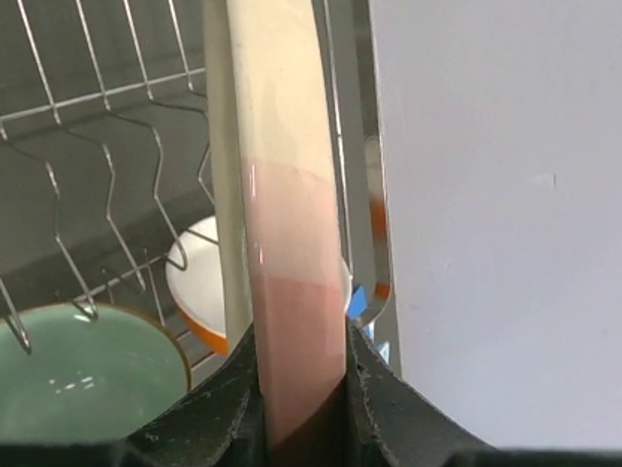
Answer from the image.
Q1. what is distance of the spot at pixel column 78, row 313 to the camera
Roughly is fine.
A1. The range from the camera to the spot at pixel column 78, row 313 is 318 millimeters.

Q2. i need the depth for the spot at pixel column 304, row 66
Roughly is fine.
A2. The picture puts the spot at pixel column 304, row 66 at a depth of 96 millimeters.

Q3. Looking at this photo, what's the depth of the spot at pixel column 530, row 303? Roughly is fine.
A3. From where the picture was taken, the spot at pixel column 530, row 303 is about 566 millimeters away.

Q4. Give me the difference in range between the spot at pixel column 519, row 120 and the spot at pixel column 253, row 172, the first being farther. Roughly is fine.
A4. The depth of the spot at pixel column 519, row 120 exceeds that of the spot at pixel column 253, row 172 by 416 millimeters.

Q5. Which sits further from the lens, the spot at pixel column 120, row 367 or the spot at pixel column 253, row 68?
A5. Out of the spot at pixel column 253, row 68 and the spot at pixel column 120, row 367, the one further from the camera is the spot at pixel column 120, row 367.

